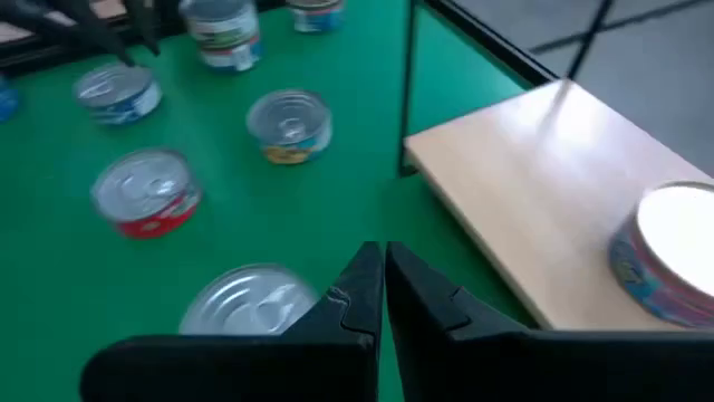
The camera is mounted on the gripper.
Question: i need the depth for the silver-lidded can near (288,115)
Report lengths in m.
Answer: approximately 0.377 m

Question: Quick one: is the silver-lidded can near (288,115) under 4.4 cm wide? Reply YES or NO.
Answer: NO

